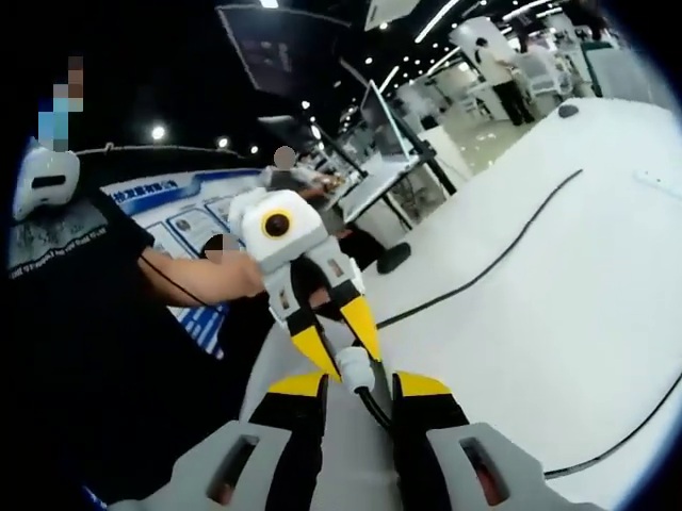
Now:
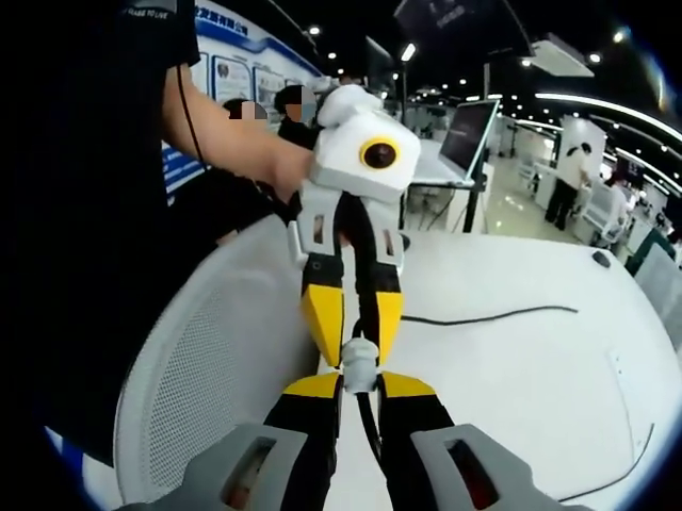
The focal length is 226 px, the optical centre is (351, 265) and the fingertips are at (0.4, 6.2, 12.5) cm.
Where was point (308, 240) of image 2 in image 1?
[281, 311]
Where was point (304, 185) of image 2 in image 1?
[263, 280]
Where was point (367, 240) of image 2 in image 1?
[321, 279]
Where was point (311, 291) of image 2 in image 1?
[295, 340]
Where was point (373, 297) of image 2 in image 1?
[342, 315]
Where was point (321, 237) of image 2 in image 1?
[287, 303]
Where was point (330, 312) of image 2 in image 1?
[313, 345]
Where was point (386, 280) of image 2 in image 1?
[346, 295]
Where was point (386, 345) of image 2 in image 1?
[370, 342]
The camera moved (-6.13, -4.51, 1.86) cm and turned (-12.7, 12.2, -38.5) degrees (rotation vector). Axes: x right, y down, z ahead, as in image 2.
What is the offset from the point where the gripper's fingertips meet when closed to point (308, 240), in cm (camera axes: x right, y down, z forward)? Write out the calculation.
Same point in image 1: (281, 311)
Lens distortion: small
Corrected for the turn = (281, 311) rotated by (12.7, -12.2, 38.5) degrees = (228, 190)
Disparity in x = 228 - 308 = -80 px
Pixels from centre = 228 - 351 = -123 px
Depth = (focal length * move right - pixels from centre * move ahead) / disparity = (226 * (-6.13) - (-123) * 1.86) / (-80) = (-1385.38 - (-228.78)) / (-80) = -1156.6 / (-80) = 14.5 cm
Right of the camera = (x - centre x) * depth / focal length = (308 - 351) * 14.5 / 226 = -2.8 cm
Down from the camera = (y - centre y) * depth / focal length = (240 - 265) * 14.5 / 226 = -1.6 cm
Offset = (right, down, depth) - fingertips = (-2.8, -1.6, 14.5) - (0.4, 6.2, 12.5) = (-3.2, -7.8, 2.0) cm
Between the fingers? no
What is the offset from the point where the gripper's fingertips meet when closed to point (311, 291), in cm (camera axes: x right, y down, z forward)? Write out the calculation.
Same point in image 1: (295, 340)
Lens distortion: small
Corrected for the turn = (295, 340) rotated by (12.7, -12.2, 38.5) degrees = (224, 225)
Disparity in x = 224 - 311 = -87 px
Pixels from centre = 224 - 351 = -127 px
Depth = (focal length * move right - pixels from centre * move ahead) / disparity = (226 * (-6.13) - (-127) * 1.86) / (-87) = (-1385.38 - (-236.22)) / (-87) = -1149.16 / (-87) = 13.2 cm
Right of the camera = (x - centre x) * depth / focal length = (311 - 351) * 13.2 / 226 = -2.3 cm
Down from the camera = (y - centre y) * depth / focal length = (291 - 265) * 13.2 / 226 = 1.5 cm
Offset = (right, down, depth) - fingertips = (-2.3, 1.5, 13.2) - (0.4, 6.2, 12.5) = (-2.7, -4.7, 0.7) cm
Between the fingers? no
